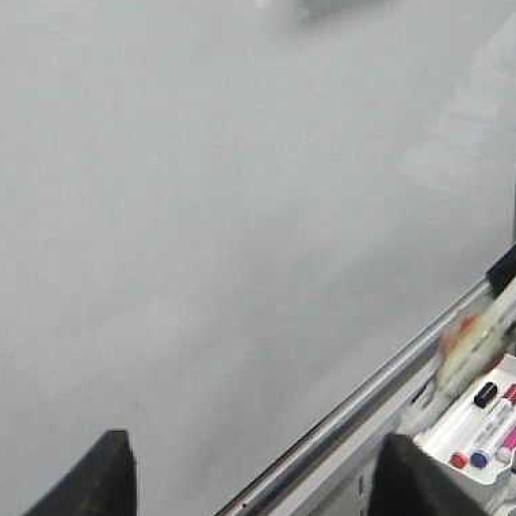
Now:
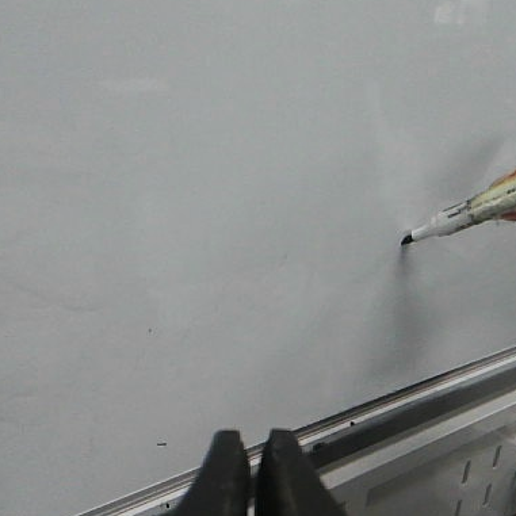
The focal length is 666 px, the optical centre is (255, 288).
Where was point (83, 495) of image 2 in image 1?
out of view
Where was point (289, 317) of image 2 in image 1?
[154, 452]
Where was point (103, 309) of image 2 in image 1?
out of view
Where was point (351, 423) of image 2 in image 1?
[243, 505]
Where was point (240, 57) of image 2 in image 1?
[35, 262]
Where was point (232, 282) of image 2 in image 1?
hidden
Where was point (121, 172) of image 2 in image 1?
out of view
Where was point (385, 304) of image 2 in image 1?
[245, 397]
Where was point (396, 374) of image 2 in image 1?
[272, 447]
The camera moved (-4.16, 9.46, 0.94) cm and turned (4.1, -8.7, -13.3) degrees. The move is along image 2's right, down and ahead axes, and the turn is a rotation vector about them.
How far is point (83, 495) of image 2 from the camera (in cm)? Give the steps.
Same point in image 1: out of view, so can't triangulate
Depth by eye ≈ 33.1 cm
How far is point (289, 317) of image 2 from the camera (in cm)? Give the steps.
Same point in image 1: (154, 452)
Lens distortion: small
Without the rotation = (154, 452) rotated by (-4.1, 8.7, 13.3) degrees = (214, 484)
Parallax in y = 484 - 317 = 167 px
Pixels from centre = 484 - 288 = 196 px
Depth = (focal length · move down - pixels from centre · move ahead) / parallax = (666 · 9.46 - 196 · 0.94) / 167 = (6300.36 - 184.24) / 167 = 6116.12 / 167 = 36.6 cm
